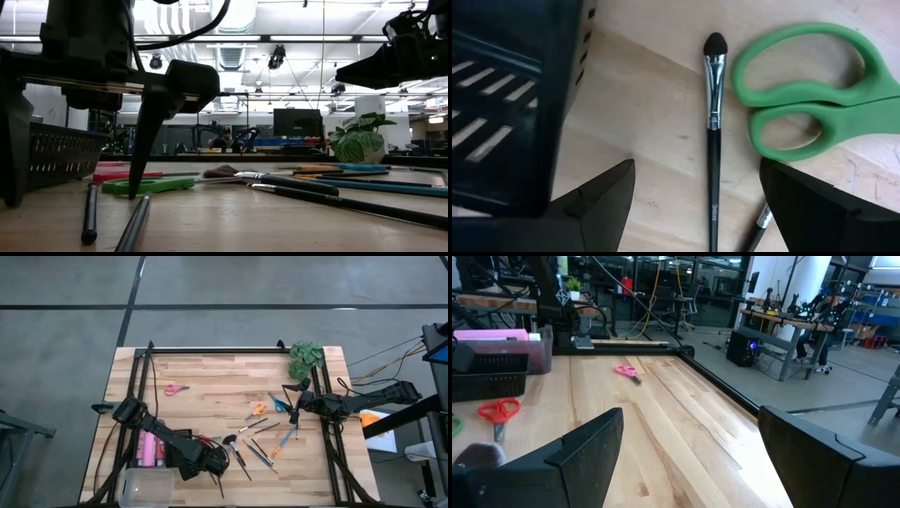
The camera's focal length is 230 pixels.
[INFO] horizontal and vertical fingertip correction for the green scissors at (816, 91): 1.6 inches to the right, 1.6 inches up
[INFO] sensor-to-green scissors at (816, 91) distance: 3.3 inches
